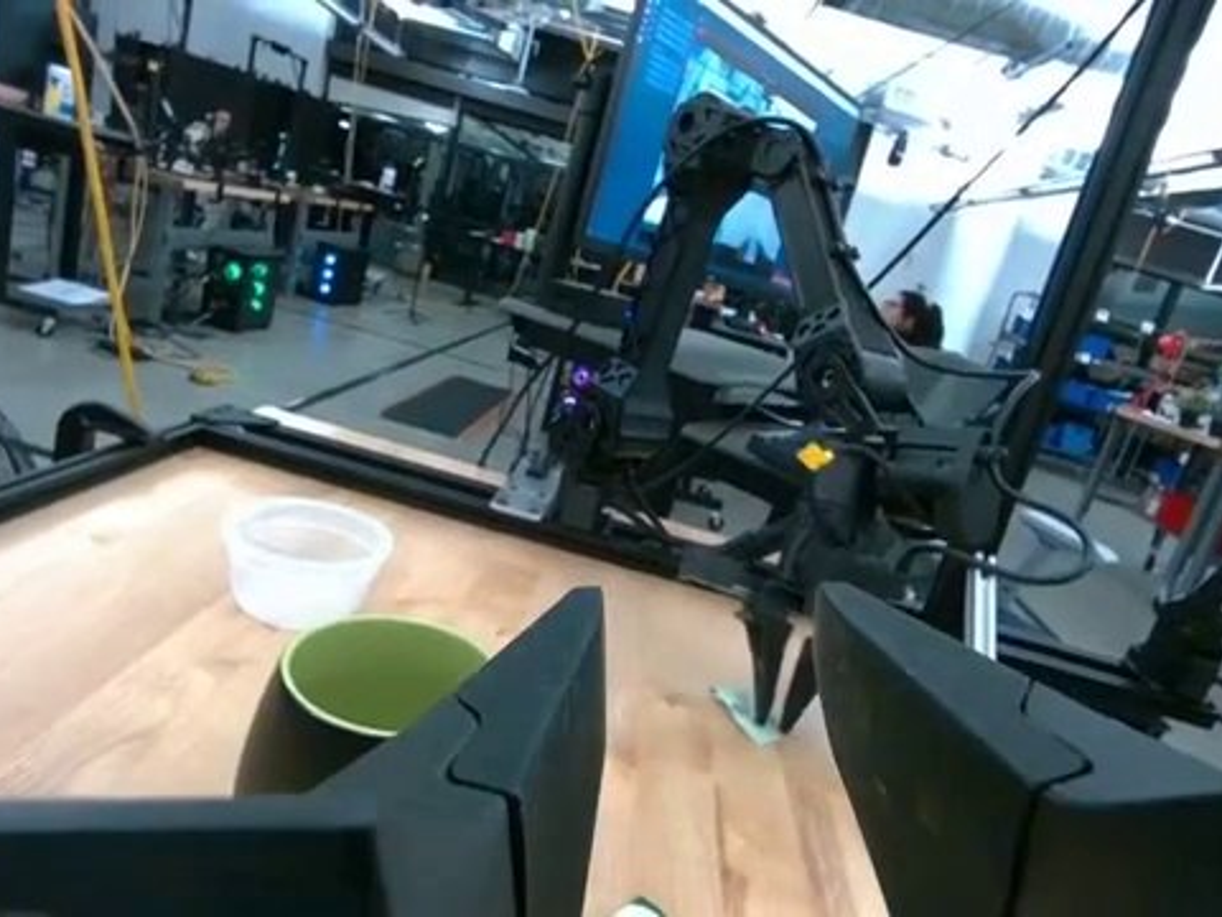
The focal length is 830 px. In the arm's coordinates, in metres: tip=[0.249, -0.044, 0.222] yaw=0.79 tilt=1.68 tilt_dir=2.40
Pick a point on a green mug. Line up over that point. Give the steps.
Green mug: pixel (370, 671)
Where the gripper would land: below the image
Error right in the image ≈ -0.082 m
Error up in the image ≈ 0.215 m
Image right, in the arm's axes = (cos(yaw), sin(yaw)) = (cos(0.79), sin(0.79)) = (0.704, 0.710)
Image up, in the arm's axes = (-sin(yaw), cos(yaw)) = (-0.710, 0.704)
Move = error right * image right + error up * image up = -0.082 * (0.704, 0.710) + 0.215 * (-0.710, 0.704) = (-0.210, 0.093) m
Goal = tip + move = (0.249, -0.044) + (-0.210, 0.093) = (0.039, 0.049) m
Distance to move = sqrt((-0.210)^2 + 0.093^2) = 0.230 m
Already lined up (within 0.02 m)? 0.230 >= 0.02, so no
